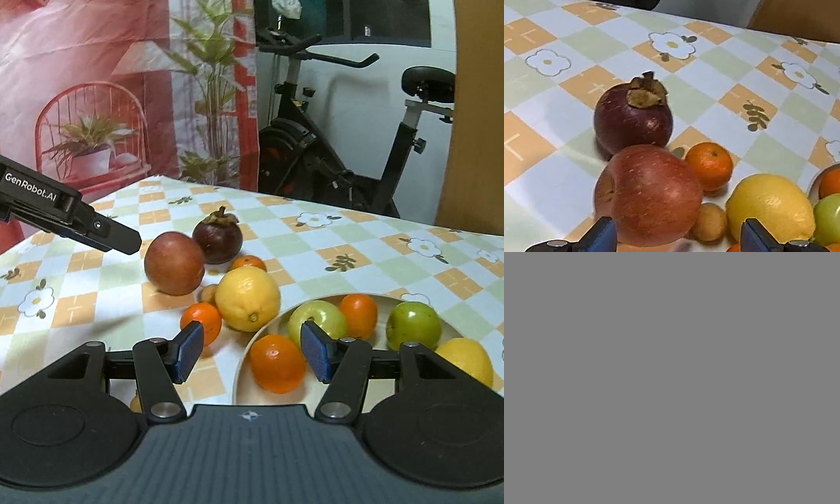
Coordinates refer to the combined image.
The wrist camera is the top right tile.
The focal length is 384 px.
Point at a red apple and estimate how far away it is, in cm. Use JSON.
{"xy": [649, 196], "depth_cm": 20.2}
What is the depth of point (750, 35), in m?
0.528
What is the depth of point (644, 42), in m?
0.416
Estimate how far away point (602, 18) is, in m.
0.427
